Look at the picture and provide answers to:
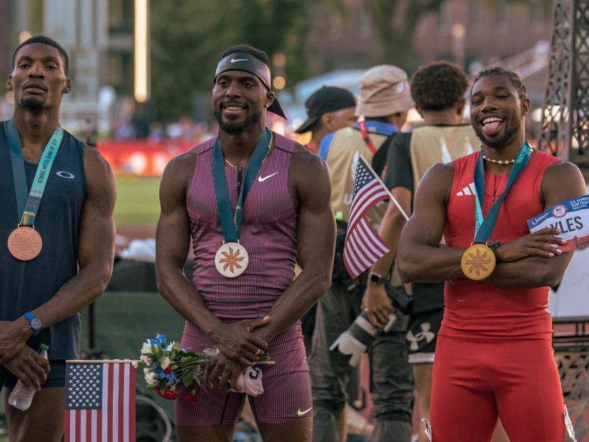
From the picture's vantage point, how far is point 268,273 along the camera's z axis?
9290 millimetres

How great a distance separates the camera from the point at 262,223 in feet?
30.5

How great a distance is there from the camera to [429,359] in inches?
482

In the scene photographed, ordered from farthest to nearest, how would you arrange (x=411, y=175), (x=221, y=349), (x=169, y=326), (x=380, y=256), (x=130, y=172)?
1. (x=130, y=172)
2. (x=169, y=326)
3. (x=411, y=175)
4. (x=380, y=256)
5. (x=221, y=349)

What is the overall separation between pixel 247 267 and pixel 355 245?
5.29 ft

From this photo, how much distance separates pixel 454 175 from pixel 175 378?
137 cm

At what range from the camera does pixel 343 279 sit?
13142 millimetres

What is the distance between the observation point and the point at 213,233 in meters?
9.38

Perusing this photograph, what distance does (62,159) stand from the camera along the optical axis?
9.80 metres

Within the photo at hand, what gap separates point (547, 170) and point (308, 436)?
1417 mm

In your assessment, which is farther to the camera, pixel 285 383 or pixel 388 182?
pixel 388 182

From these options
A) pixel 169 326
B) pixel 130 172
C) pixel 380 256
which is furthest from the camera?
pixel 130 172

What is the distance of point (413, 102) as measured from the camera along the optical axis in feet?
46.0

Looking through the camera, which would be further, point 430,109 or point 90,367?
point 430,109

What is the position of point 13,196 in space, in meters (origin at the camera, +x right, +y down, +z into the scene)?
(-1.12, -0.10, 9.56)

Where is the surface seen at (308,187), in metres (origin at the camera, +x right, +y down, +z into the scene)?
(0.06, -0.13, 9.43)

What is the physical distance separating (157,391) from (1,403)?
660 centimetres

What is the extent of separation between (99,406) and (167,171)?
98 cm

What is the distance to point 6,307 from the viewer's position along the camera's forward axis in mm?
9541

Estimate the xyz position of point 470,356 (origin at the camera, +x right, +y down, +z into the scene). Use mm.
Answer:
(660, 510, 8996)

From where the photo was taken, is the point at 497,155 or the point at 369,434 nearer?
the point at 497,155

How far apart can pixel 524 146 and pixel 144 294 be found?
6302 mm

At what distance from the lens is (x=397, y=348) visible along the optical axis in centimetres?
1302
